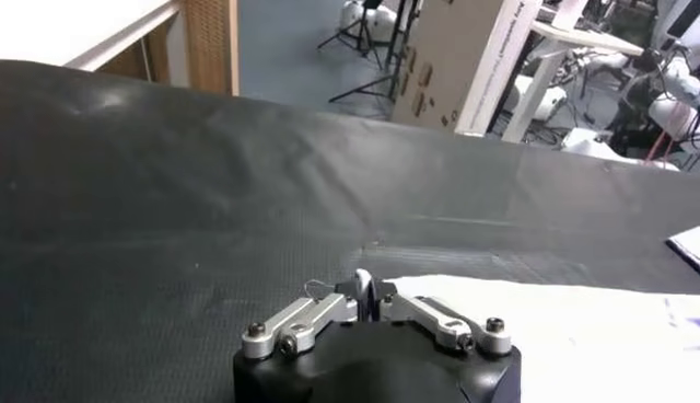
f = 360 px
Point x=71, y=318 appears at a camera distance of 7 inches.
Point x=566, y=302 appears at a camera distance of 10 inches.
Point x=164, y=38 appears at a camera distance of 32 inches.
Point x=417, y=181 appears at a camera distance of 13 inches.
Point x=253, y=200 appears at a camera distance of 11 inches.
